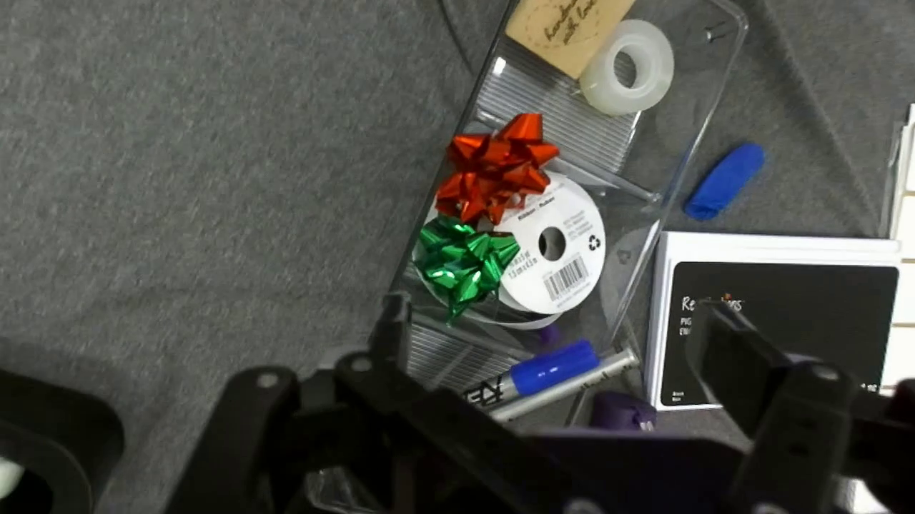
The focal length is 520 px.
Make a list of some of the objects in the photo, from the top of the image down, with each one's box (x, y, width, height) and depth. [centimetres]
clear plastic tray: [392, 0, 356, 390]; 34.0 cm
clear tape roll: [580, 20, 94, 96]; 31.5 cm
red gift bow: [436, 114, 123, 111]; 25.6 cm
blue plastic cap: [684, 143, 81, 78]; 35.2 cm
white ribbon spool: [495, 171, 110, 144]; 30.6 cm
green gift bow: [416, 216, 104, 105]; 27.1 cm
purple plastic object: [539, 323, 21, 22]; 32.4 cm
blue marker: [463, 340, 137, 67]; 27.4 cm
blue plastic cap: [510, 341, 90, 54]; 27.4 cm
purple plastic object: [590, 391, 67, 39]; 33.7 cm

